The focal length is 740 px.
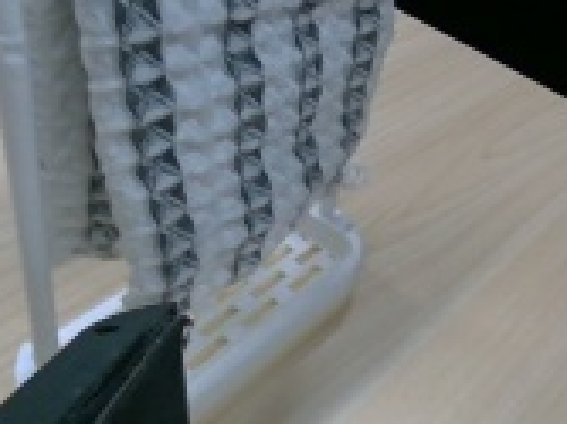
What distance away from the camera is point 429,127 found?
0.484 meters

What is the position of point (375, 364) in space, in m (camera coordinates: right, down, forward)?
(0.041, 0.068, 0.322)

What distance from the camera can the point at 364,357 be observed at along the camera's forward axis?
1.066ft

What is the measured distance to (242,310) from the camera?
323mm

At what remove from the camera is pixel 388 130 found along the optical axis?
0.474 m

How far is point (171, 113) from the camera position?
0.192 meters

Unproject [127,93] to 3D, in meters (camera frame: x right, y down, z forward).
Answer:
(-0.034, -0.027, 0.179)

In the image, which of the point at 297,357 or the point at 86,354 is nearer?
the point at 86,354

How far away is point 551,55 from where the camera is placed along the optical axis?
3.447ft

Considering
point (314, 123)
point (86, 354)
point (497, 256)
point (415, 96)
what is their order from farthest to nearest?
point (415, 96) > point (497, 256) > point (314, 123) > point (86, 354)

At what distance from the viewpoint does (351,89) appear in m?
0.276

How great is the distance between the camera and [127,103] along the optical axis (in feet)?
0.591

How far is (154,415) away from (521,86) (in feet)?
1.698

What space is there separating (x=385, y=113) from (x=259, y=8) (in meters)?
0.289

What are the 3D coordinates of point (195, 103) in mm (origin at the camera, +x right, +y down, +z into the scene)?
(-21, -27, 198)

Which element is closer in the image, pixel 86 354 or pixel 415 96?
pixel 86 354

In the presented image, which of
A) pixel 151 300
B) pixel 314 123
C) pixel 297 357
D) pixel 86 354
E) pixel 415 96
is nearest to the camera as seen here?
pixel 86 354

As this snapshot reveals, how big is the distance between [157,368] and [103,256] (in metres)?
0.177

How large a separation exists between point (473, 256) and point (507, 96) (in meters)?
0.191

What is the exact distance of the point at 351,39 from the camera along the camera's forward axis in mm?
260

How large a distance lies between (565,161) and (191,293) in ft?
1.091

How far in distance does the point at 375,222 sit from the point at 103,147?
0.234 m

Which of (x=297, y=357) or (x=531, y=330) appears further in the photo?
(x=531, y=330)
